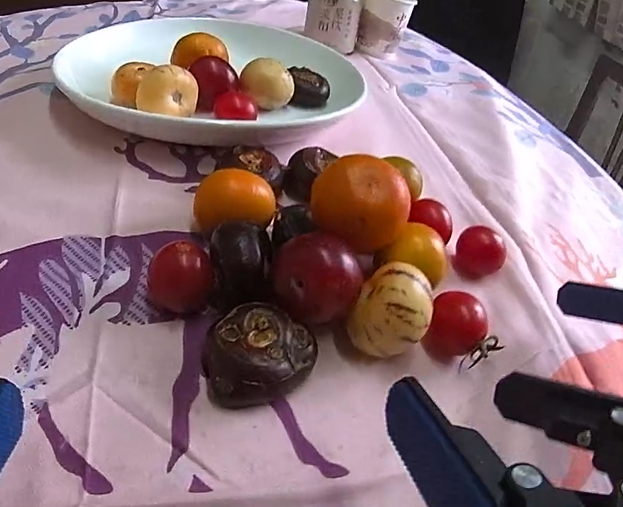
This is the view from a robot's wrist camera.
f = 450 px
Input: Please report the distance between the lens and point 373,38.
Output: About 19.7 in.
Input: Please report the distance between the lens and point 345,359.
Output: About 7.5 in.
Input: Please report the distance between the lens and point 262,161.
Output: About 9.8 in.
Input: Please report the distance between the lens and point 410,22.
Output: About 48.7 in.
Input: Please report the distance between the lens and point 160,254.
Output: About 6.9 in.
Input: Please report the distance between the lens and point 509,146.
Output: About 15.0 in.
